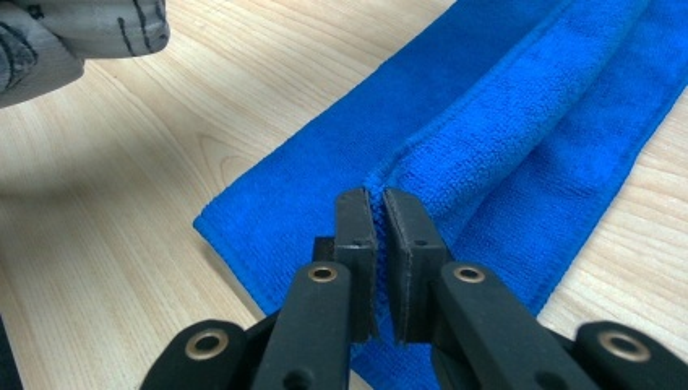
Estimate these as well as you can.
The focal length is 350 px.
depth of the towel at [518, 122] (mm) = 150
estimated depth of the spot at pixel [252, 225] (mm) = 169
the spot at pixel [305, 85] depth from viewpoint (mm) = 233
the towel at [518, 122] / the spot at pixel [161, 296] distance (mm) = 177
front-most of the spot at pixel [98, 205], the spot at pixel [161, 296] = spot at pixel [161, 296]
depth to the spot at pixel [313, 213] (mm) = 170
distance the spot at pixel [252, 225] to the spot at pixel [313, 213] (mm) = 30
